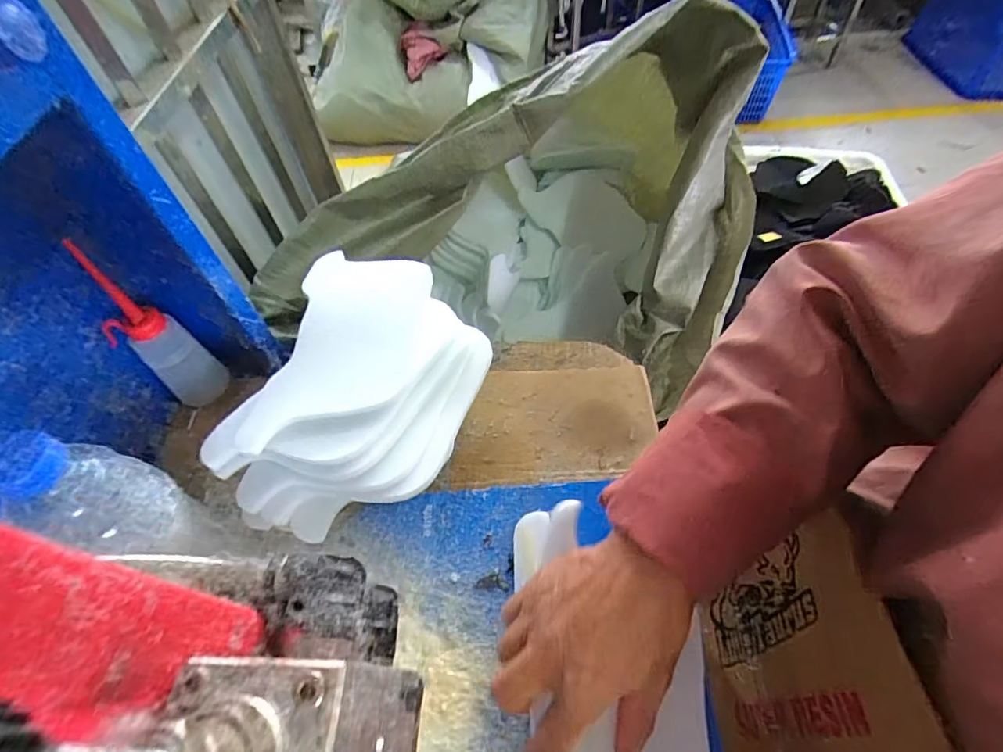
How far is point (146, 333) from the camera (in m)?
0.44
